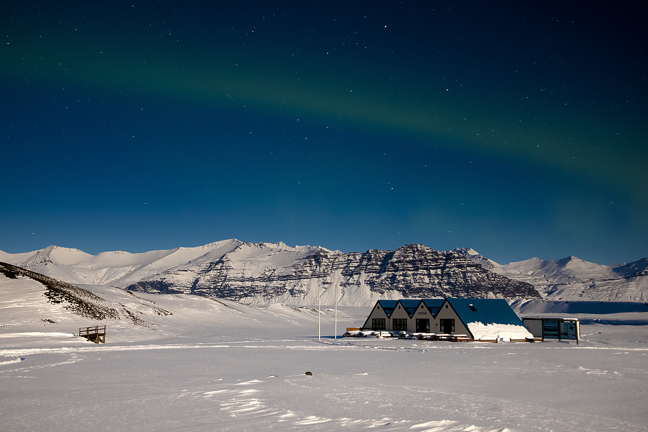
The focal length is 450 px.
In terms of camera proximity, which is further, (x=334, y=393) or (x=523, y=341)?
(x=523, y=341)

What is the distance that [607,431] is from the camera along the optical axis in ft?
37.3

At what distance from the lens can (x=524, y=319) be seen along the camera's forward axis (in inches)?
2508

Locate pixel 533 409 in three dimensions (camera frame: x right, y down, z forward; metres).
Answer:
(6.47, 5.97, 14.09)

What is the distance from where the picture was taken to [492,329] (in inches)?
2243

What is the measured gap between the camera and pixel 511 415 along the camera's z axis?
13094 mm

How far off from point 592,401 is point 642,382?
6.87 metres

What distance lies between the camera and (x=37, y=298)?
221 ft

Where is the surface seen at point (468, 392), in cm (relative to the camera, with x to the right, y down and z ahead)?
(552, 675, 1732)

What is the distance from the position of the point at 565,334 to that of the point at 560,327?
0.92m

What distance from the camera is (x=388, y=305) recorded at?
68072mm

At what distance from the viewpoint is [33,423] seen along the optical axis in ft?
37.9

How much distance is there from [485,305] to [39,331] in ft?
181

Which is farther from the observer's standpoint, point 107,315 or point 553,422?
point 107,315

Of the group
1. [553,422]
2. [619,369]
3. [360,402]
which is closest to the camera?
[553,422]

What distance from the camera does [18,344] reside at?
38082mm

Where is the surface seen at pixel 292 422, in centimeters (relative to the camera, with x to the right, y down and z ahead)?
(-84, 547, 1189)

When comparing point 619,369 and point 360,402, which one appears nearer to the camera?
point 360,402

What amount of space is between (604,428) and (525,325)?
186 feet

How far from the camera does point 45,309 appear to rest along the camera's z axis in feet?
206

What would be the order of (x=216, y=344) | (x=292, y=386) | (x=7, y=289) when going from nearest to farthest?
(x=292, y=386) < (x=216, y=344) < (x=7, y=289)

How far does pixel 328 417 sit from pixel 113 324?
205ft

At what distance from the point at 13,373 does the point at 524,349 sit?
131ft
